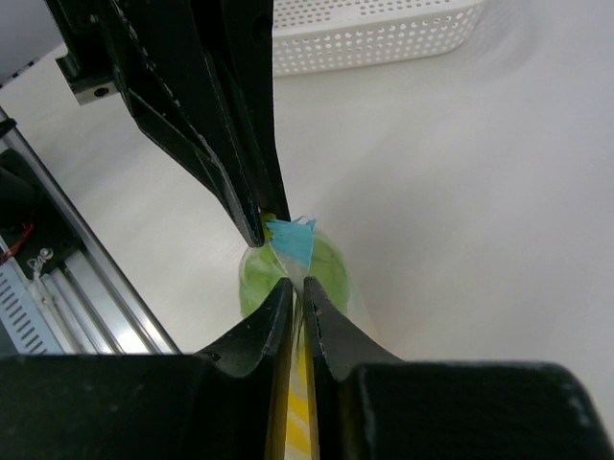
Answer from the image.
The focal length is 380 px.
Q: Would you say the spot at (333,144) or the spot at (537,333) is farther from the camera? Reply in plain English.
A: I'd go with the spot at (333,144).
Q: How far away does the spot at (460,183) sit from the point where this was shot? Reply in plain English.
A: I'd estimate 39.1 centimetres.
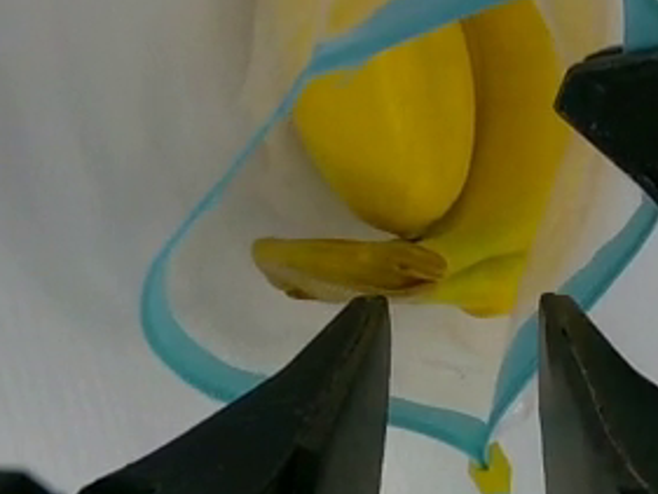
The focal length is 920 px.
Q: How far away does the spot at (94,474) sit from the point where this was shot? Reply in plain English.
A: I'd estimate 28.8 centimetres.
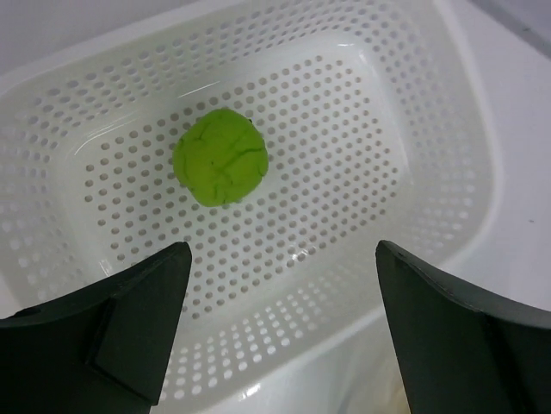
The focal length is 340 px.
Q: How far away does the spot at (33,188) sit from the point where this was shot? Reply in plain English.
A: I'd estimate 24.0 centimetres.
